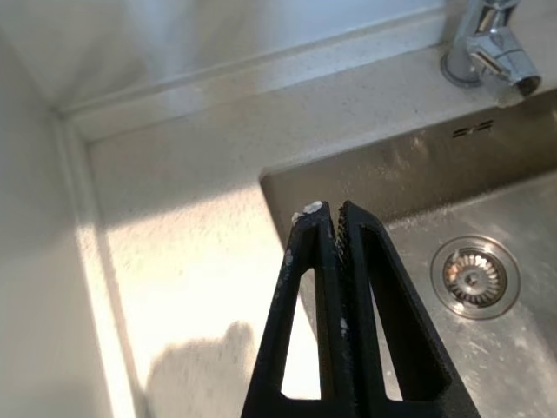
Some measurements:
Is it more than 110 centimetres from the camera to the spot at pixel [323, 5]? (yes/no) No.
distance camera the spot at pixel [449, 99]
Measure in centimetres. Approximately 60.5 centimetres.
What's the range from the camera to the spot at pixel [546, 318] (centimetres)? The spot at pixel [546, 318] sits about 70.5 centimetres away.
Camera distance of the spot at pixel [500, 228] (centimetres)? Approximately 76.5 centimetres.
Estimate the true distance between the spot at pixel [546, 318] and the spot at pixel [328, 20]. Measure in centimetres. I'd say 45.4 centimetres.
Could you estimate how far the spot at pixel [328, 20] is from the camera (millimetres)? Looks like 585 millimetres.
